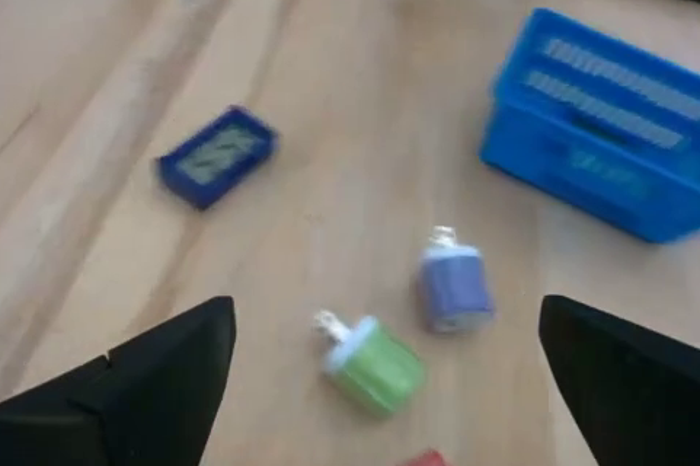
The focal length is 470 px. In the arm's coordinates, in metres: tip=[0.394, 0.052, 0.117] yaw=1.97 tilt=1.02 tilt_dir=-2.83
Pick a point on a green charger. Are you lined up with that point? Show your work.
Green charger: at (373, 367)
Spot straight below the gripper: (328, 440)
Offset right in the image ~ 0.014 m
Offset up in the image ~ 0.021 m
Image right, in the arm's axes = (cos(yaw), sin(yaw)) = (cos(1.97), sin(1.97)) = (-0.389, 0.921)
Image up, in the arm's axes = (-sin(yaw), cos(yaw)) = (-0.921, -0.389)
Move = offset right * image right + offset up * image up = 0.014 * (-0.389, 0.921) + 0.021 * (-0.921, -0.389) = (-0.025, 0.005) m
Target = tip + move = (0.394, 0.052) + (-0.025, 0.005) = (0.369, 0.057) m
Distance to move = sqrt((-0.025)**2 + 0.005**2) = 0.025 m
Lined up (within 0.02 m)? 0.025 >= 0.02, so no
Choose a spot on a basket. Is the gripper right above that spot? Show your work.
Basket: at (625, 134)
Spot straight below the gripper: (328, 440)
Offset right in the image ~ 0.206 m
Offset up in the image ~ 0.210 m
Image right, in the arm's axes = (cos(yaw), sin(yaw)) = (cos(1.97), sin(1.97)) = (-0.389, 0.921)
Image up, in the arm's axes = (-sin(yaw), cos(yaw)) = (-0.921, -0.389)
Move = offset right * image right + offset up * image up = 0.206 * (-0.389, 0.921) + 0.210 * (-0.921, -0.389) = (-0.274, 0.108) m
Target = tip + move = (0.394, 0.052) + (-0.274, 0.108) = (0.120, 0.160) m
Distance to move = sqrt((-0.274)**2 + 0.108**2) = 0.295 m
Lined up (within 0.02 m)? 0.295 >= 0.02, so no
